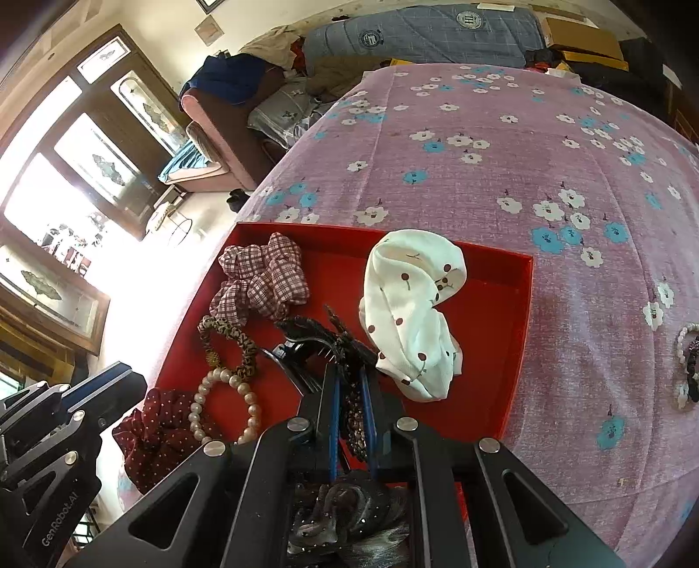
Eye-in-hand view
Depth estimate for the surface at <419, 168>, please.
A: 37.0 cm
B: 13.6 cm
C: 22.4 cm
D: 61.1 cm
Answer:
C
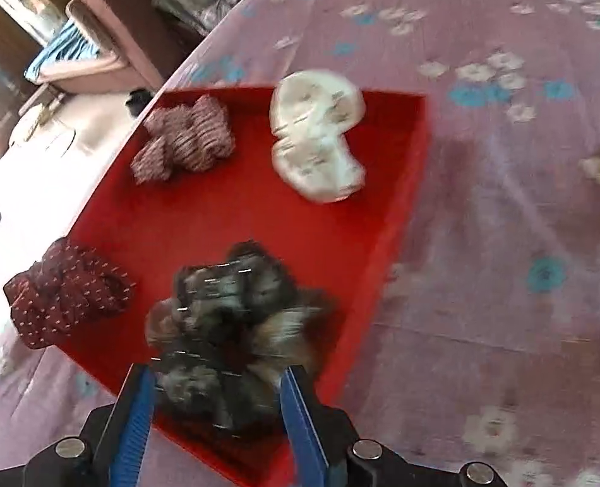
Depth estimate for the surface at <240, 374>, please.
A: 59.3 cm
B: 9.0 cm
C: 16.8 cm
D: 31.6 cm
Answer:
C
